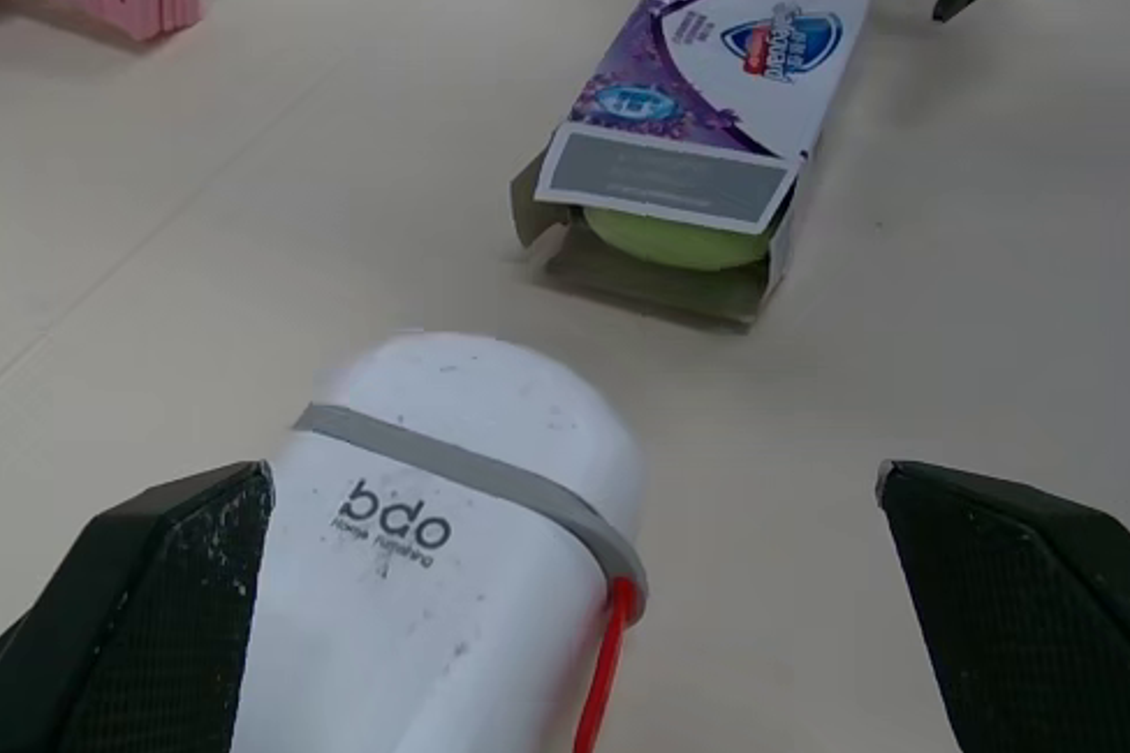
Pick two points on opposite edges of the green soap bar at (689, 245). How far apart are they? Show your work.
Physical span ≈ 4.2 cm
Opposite edges: (595, 233), (762, 256)
Span in the image = √((762 - 595)² + (256 - 233)²) = 169 px
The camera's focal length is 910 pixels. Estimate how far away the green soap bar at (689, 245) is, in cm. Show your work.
Depth = focal length × physical span / span in the image = 910 × 4.2 / 169 = 22.6 cm
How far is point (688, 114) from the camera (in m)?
0.22
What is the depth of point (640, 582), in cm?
15.1
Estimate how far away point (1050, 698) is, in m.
0.07
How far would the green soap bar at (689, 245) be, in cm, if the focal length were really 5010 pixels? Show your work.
Depth = focal length × physical span / span in the image = 5010 × 4.2 / 169 = 124.5 cm
